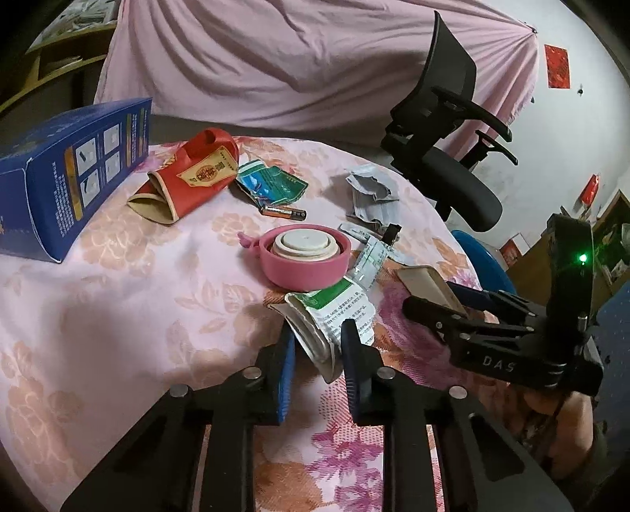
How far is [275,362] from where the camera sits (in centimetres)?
8.2

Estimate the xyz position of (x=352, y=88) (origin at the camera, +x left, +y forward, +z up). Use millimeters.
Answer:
(-151, 793, 733)

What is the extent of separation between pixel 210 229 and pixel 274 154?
0.157 m

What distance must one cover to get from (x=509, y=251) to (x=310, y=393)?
8.233 feet

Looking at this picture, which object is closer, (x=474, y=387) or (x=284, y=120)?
(x=474, y=387)

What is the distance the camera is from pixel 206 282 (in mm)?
132

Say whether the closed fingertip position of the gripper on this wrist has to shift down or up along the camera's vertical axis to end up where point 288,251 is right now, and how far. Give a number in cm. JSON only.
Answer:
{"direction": "up", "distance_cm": 4.3}

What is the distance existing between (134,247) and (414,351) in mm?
201

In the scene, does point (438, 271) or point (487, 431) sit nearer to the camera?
point (487, 431)

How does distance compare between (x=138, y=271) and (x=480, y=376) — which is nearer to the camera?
(x=138, y=271)

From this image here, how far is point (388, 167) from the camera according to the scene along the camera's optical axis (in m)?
1.151

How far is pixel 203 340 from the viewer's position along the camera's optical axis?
11.0cm

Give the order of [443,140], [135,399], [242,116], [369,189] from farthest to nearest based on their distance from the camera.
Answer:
1. [443,140]
2. [242,116]
3. [369,189]
4. [135,399]

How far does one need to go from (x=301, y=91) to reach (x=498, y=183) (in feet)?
4.688

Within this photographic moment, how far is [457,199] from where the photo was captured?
0.531 metres

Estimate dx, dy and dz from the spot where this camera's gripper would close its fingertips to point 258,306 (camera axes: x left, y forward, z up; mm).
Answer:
(33, 3, 12)

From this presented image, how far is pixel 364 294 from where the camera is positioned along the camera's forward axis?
0.515 ft

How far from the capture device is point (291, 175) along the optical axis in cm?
24.1

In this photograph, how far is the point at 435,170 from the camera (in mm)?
551

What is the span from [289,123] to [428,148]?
2.050 feet

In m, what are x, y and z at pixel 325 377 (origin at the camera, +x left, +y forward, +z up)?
(-0.004, 0.103, -0.051)

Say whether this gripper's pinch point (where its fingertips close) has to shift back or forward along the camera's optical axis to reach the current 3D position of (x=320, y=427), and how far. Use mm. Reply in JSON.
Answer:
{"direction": "back", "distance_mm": 29}

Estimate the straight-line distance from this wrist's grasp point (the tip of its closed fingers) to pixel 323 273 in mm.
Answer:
31

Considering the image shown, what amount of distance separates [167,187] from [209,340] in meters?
0.107

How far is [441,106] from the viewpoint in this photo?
0.442 metres

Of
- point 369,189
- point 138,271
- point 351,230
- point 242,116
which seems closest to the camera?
point 138,271

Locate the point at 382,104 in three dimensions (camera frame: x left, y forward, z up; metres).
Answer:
(-0.291, 0.859, 0.705)
